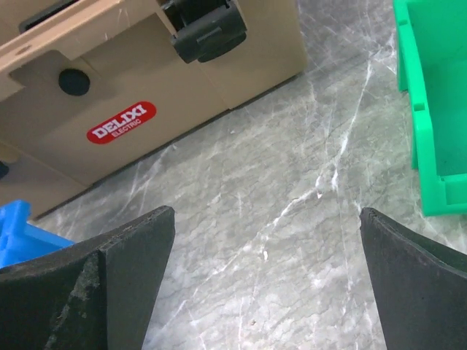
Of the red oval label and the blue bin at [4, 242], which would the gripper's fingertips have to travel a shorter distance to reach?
blue bin
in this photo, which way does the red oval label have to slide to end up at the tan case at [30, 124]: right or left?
left
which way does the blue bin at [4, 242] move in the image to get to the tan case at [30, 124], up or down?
up
